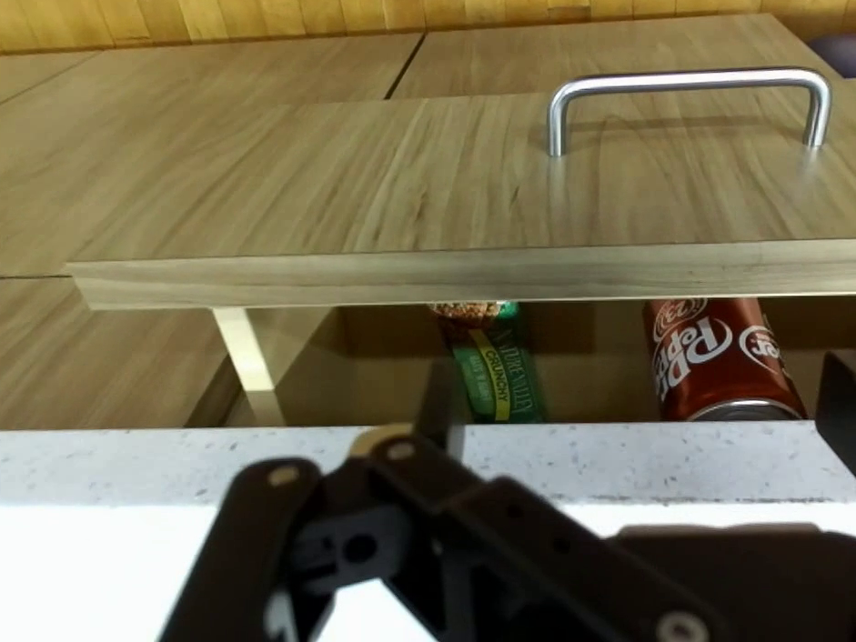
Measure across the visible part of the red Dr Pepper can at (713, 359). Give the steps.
Actual size: about 5.6 cm
Opposite edges: (650, 360), (783, 358)
Size in the image = sqrt((783 - 650)^2 + (360 - 358)^2) = 133 px
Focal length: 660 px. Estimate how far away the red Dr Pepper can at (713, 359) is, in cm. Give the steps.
Depth = focal length * actual size / size in the image = 660 * 5.6 / 133 = 27.8 cm
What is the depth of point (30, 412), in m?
0.31
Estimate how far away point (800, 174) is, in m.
0.24
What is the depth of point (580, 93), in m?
0.25
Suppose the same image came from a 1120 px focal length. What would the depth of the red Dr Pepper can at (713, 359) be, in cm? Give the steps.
Depth = focal length * actual size / size in the image = 1120 * 5.6 / 133 = 47.2 cm
